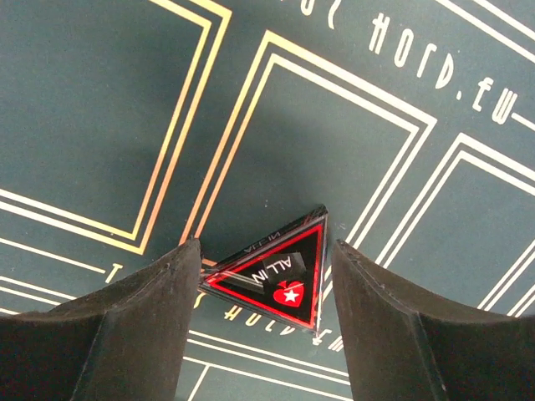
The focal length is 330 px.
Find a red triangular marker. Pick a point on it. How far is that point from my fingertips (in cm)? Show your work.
Where the fingertips would meet: pixel (264, 247), depth: about 14.9 cm
Red triangular marker: pixel (273, 277), depth: about 15.2 cm
Forward = object depth - fingertip depth = 15.2 - 14.9 = 0.3 cm
Right of the fingertips: about 0.4 cm
Down from the fingertips: about 1.5 cm
Straight-line distance = sqrt(forward^2 + right^2 + down^2) = sqrt(0.3^2 + 0.4^2 + 1.5^2) = 1.6 cm
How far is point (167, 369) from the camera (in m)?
0.103
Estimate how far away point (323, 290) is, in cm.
16.6
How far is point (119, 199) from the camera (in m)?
0.139
